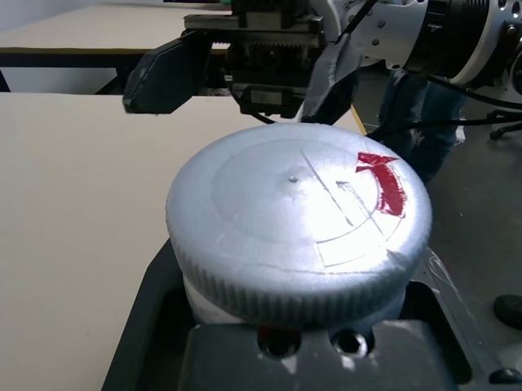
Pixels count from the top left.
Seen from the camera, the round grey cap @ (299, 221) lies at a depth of 7.0 centimetres.
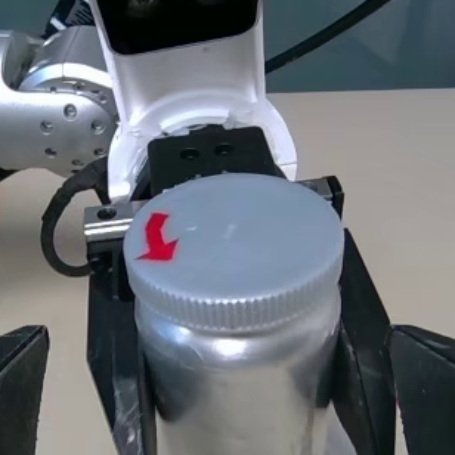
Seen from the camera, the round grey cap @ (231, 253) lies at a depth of 12.3 centimetres.
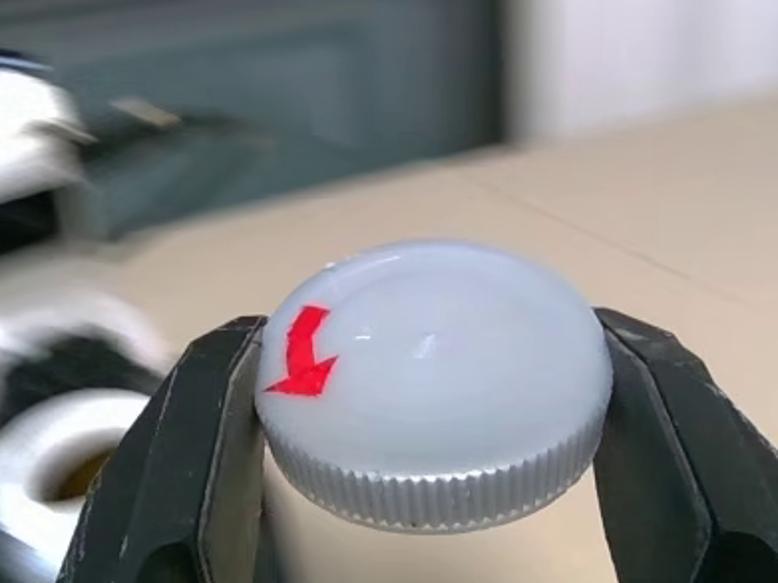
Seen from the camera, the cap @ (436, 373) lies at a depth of 10.8 centimetres.
